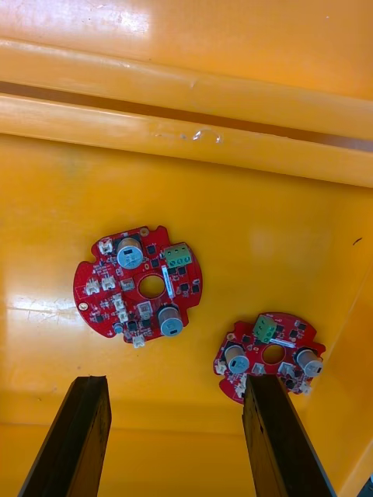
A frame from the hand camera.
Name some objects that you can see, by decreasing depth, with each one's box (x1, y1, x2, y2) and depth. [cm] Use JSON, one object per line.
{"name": "red circuit board", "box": [214, 313, 326, 404], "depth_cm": 24.7}
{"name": "red circuit board", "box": [73, 226, 202, 345], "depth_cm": 21.0}

